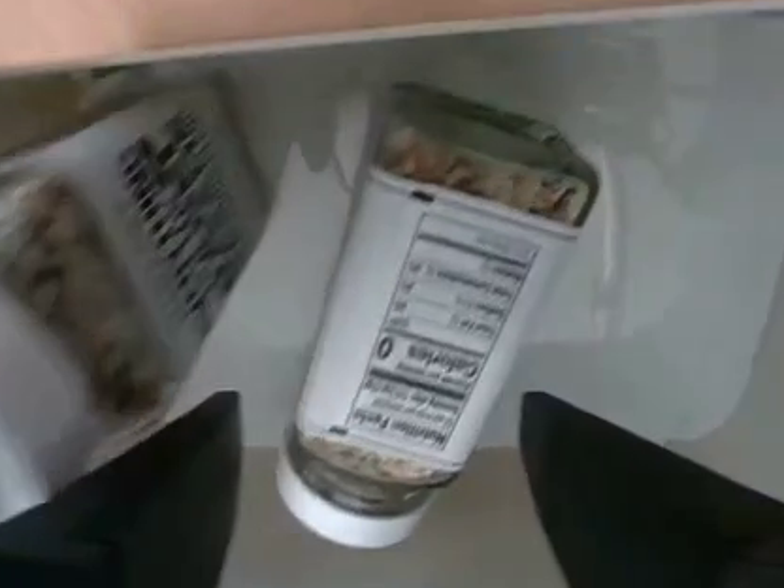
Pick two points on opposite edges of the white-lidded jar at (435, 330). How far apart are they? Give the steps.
Real span ~ 4.0 cm
Opposite edges: (331, 293), (514, 359)
Span in pixels = sqrt((514 - 331)**2 + (359 - 293)**2) = 195 px
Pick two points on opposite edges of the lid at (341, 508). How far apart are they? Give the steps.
Real span ~ 3.6 cm
Opposite edges: (278, 486), (411, 532)
Span in pixels = sqrt((411 - 278)**2 + (532 - 486)**2) = 141 px
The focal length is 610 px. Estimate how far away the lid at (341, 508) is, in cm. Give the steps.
Distance = focal length * real span / span in pixels = 610 * 3.6 / 141 = 15.6 cm
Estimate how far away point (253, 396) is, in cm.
19.2
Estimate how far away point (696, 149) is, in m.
0.143
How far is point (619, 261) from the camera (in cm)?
15.8
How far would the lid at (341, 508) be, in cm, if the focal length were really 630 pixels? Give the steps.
Distance = focal length * real span / span in pixels = 630 * 3.6 / 141 = 16.1 cm
